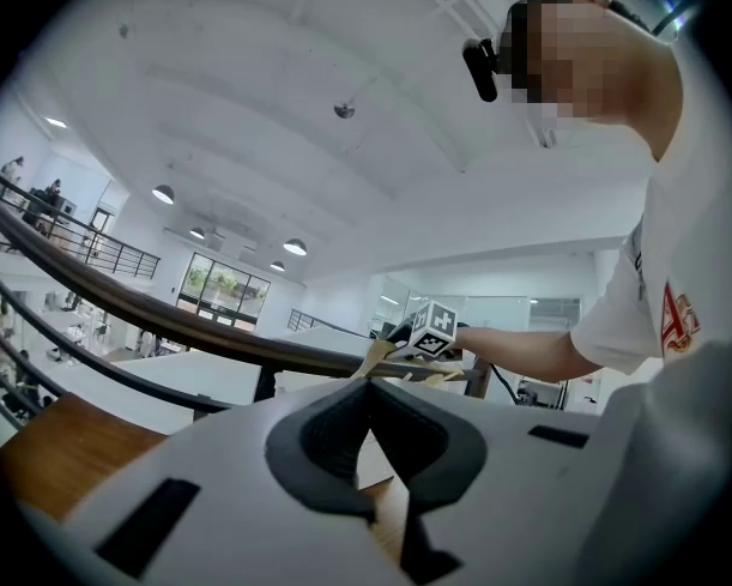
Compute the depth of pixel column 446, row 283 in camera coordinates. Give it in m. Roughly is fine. Roughly 4.02m.
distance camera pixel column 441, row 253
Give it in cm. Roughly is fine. 211cm from the camera.
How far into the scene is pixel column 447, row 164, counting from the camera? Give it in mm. Its depth is about 2132mm.
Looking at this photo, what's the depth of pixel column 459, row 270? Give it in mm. 3751mm, roughly.
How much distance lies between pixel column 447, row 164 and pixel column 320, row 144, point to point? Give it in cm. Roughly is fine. Close to 203cm.
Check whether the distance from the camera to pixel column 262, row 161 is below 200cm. Nope
